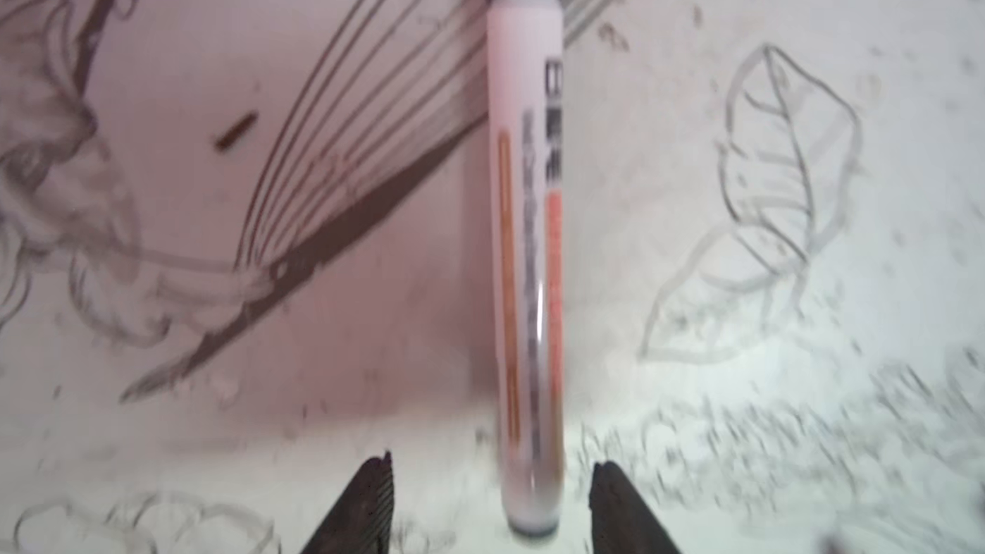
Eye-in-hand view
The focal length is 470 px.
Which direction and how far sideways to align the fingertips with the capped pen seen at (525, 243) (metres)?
Around 0.006 meters to the right.
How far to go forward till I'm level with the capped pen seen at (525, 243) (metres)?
Around 0.018 meters to go.
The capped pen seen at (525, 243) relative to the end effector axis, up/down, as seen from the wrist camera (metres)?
0.043 meters up in the tool frame.
